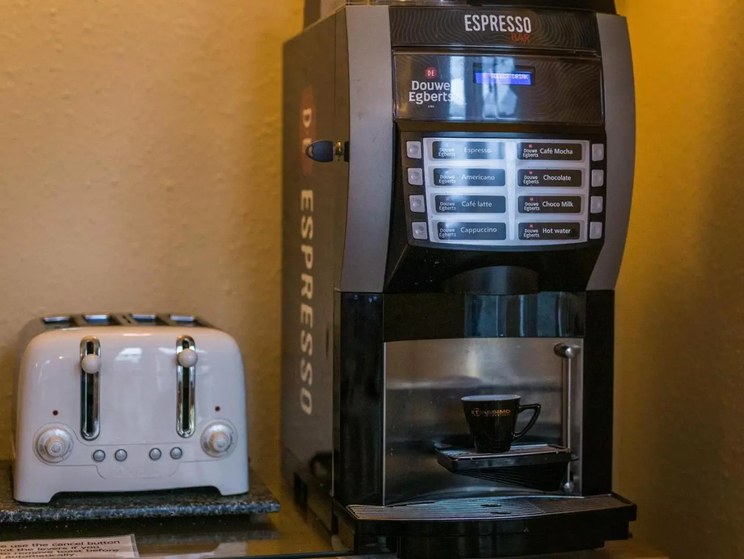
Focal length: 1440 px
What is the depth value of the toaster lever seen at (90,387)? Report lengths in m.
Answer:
1.73 m.
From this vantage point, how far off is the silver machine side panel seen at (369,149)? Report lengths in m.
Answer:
1.66 m.
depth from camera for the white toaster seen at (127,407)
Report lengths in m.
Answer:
1.75 m.
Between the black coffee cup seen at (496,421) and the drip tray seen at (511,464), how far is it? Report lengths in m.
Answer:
0.05 m.
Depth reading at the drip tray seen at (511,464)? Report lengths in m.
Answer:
1.70 m.
